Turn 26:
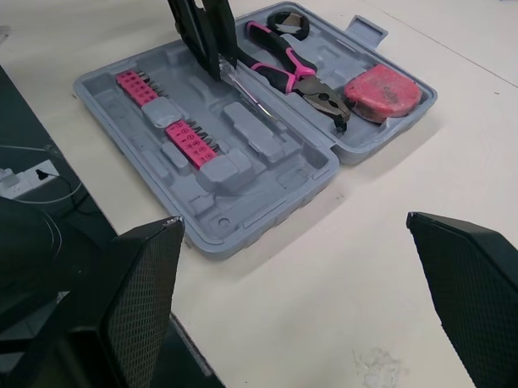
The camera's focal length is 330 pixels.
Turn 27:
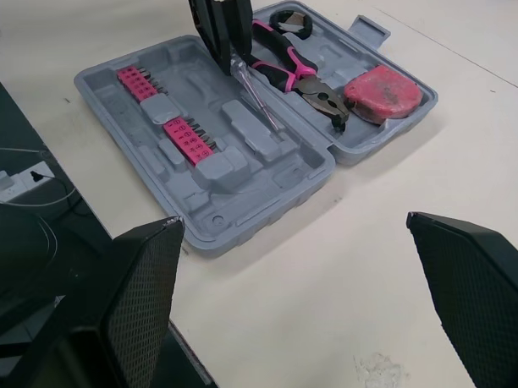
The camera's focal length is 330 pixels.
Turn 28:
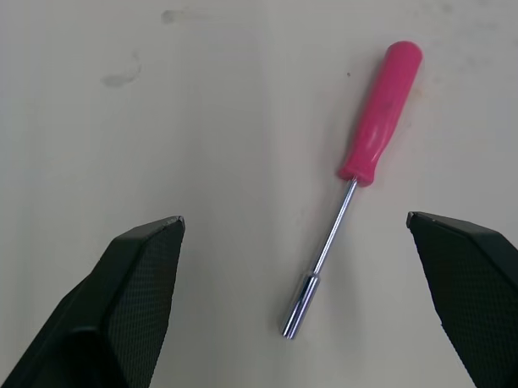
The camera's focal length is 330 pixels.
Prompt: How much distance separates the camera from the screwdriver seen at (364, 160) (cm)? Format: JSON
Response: {"estimate_cm": 16.8}

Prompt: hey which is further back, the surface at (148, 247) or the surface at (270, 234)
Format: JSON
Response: {"estimate": "surface at (270, 234)"}

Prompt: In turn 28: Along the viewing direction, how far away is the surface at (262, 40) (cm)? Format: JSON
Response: {"estimate_cm": 20.1}

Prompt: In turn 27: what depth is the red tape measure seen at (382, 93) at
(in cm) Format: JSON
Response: {"estimate_cm": 28.3}

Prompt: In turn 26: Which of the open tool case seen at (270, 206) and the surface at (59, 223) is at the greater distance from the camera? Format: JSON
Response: {"estimate": "surface at (59, 223)"}

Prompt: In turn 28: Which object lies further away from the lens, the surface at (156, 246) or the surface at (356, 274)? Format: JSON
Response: {"estimate": "surface at (356, 274)"}

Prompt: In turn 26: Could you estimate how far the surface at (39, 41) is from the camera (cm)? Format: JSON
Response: {"estimate_cm": 34.1}

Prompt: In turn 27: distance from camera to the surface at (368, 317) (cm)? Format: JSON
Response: {"estimate_cm": 20.0}

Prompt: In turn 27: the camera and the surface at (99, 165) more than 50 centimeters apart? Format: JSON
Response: {"estimate": false}

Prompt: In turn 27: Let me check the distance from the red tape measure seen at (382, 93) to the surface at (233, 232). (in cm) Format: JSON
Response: {"estimate_cm": 18.1}

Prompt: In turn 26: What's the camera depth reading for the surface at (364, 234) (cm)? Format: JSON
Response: {"estimate_cm": 23.0}

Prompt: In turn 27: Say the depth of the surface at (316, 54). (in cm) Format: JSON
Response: {"estimate_cm": 32.3}

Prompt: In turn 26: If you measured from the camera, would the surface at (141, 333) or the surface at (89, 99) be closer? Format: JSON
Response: {"estimate": "surface at (141, 333)"}

